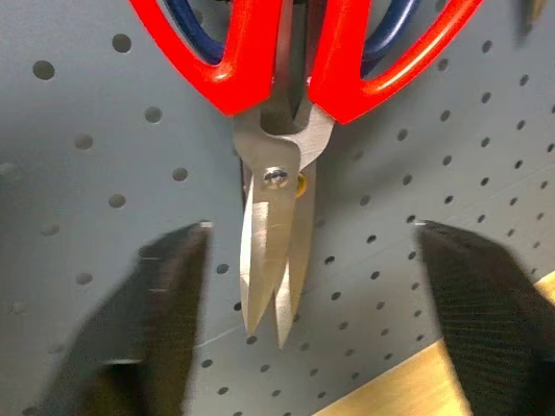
Camera distance of the red scissors @ [251, 52]? Answer in cm.
Answer:
Looks like 8.2cm.
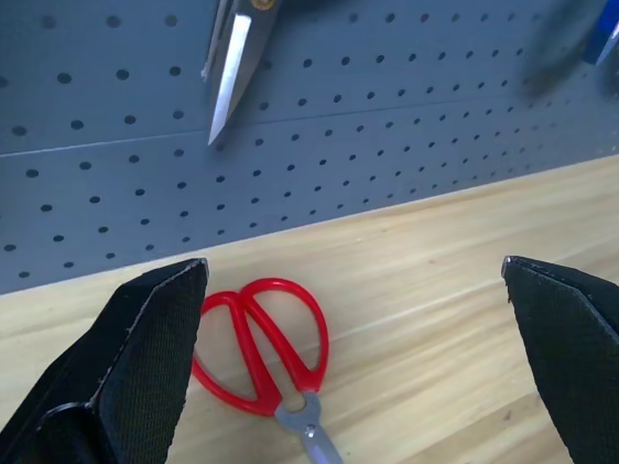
Camera distance of the pegboard @ [405, 100]? Answer in cm.
Answer:
Looks like 29.7cm.
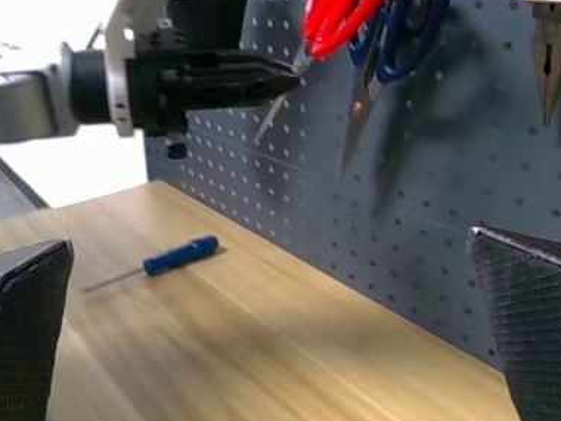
Camera distance of the small blue-handled screwdriver @ [158, 265]? Answer in cm.
Answer:
Looks like 59.0cm.
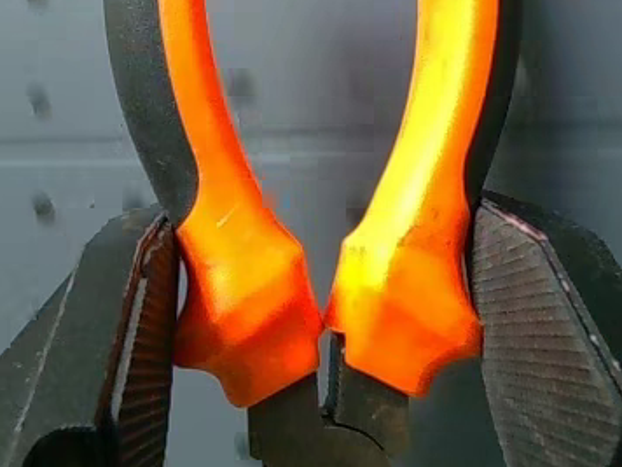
Camera distance of the pliers @ [241, 268]? Answer in cm.
Answer:
Looks like 8.3cm.
